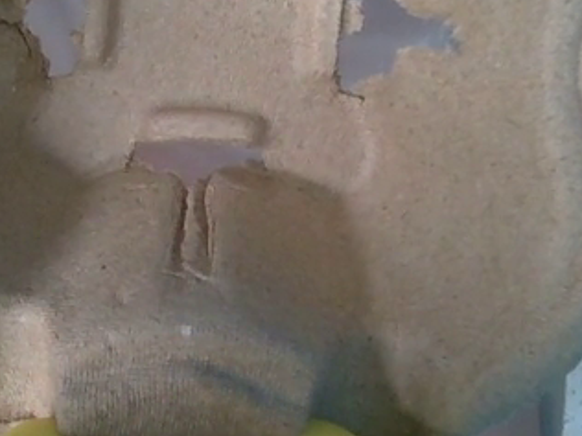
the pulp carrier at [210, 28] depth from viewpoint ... 11.3 centimetres
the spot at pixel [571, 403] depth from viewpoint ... 37.7 centimetres
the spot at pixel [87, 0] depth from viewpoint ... 10.6 centimetres
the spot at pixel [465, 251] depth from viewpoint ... 9.7 centimetres
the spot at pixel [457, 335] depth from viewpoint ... 9.4 centimetres
